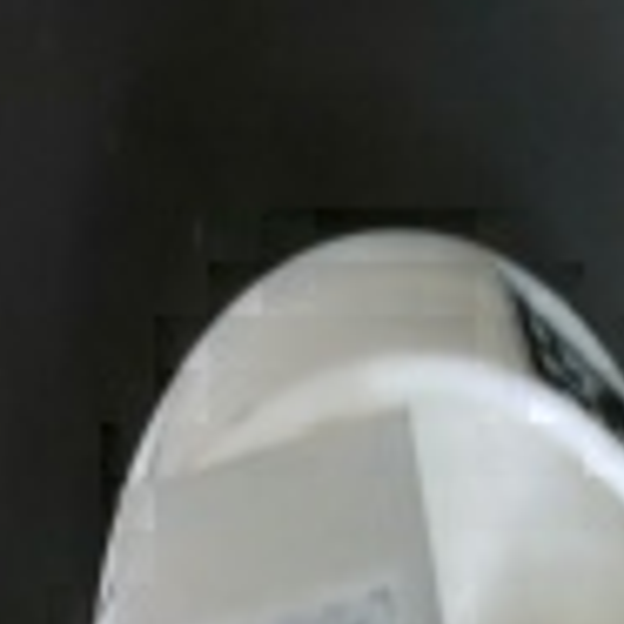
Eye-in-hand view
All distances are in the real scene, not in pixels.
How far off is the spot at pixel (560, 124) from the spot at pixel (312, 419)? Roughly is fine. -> The distance is about 3 in.
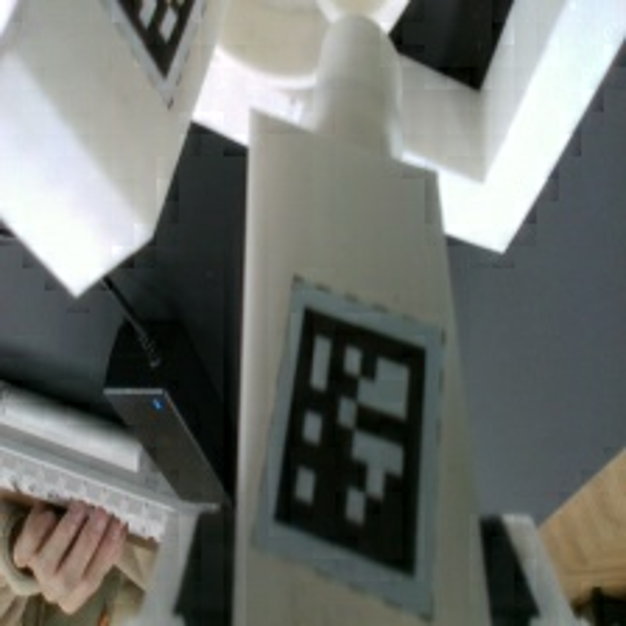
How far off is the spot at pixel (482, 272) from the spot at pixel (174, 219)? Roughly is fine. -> The distance is about 7 in.
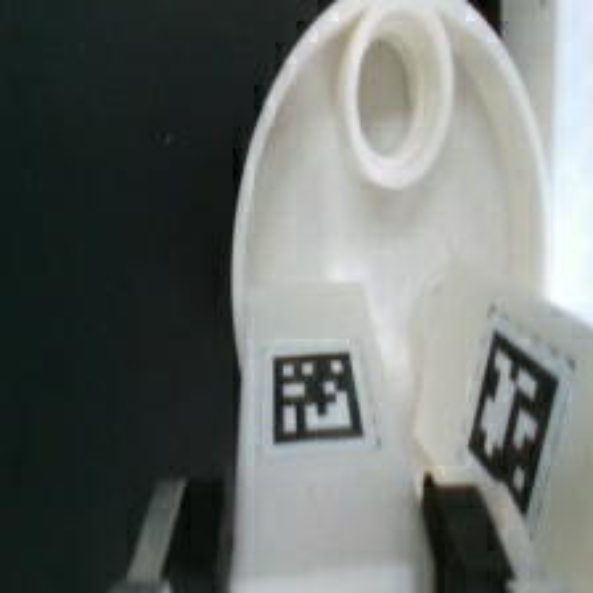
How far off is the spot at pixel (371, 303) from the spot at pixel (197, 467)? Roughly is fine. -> The distance is about 3 in.
